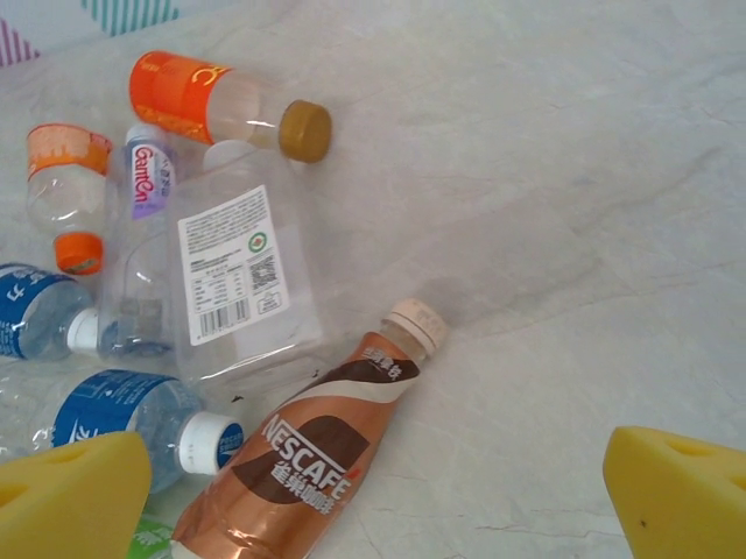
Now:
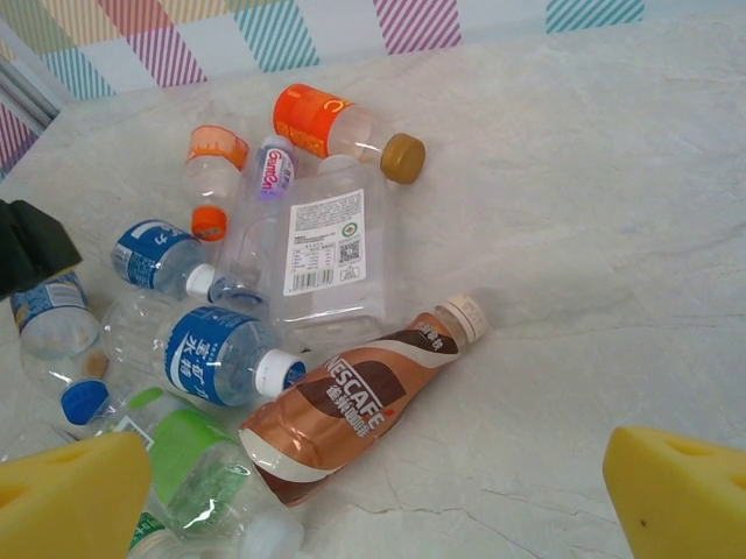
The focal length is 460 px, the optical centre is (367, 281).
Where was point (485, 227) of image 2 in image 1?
[420, 202]
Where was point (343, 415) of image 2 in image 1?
[298, 497]
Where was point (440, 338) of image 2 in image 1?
[396, 364]
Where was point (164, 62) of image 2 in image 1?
out of view
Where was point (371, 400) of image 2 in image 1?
[329, 468]
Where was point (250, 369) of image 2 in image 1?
[170, 446]
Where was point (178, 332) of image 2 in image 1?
[64, 422]
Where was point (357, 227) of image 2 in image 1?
[266, 238]
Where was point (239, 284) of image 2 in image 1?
[134, 336]
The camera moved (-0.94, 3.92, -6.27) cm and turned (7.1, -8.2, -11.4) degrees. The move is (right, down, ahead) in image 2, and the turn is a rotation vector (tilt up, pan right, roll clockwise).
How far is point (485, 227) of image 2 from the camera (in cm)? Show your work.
Same point in image 1: (420, 202)
Lens distortion: small
With the camera's turn undone = (420, 202) rotated by (-7.1, 8.2, 11.4) degrees = (496, 277)
Parallax in y = 277 - 227 = 50 px
Pixels from centre = 277 - 281 = -4 px
Depth = (focal length * move down - pixels from centre * move ahead) / parallax = (460 * 3.92 - (-4) * (-6.27)) / 50 = (1803.2 - 25.08) / 50 = 1778.12 / 50 = 35.6 cm
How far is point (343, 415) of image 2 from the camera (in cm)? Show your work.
Same point in image 1: (298, 497)
Lens distortion: small
With the camera's turn undone = (298, 497) rotated by (-7.1, 8.2, 11.4) degrees = (313, 553)
Parallax in y = 553 - 415 = 138 px
Pixels from centre = 553 - 281 = 272 px
Depth = (focal length * move down - pixels from centre * move ahead) / parallax = (460 * 3.92 - 272 * (-6.27)) / 138 = (1803.2 - (-1705.44)) / 138 = 3508.64 / 138 = 25.4 cm
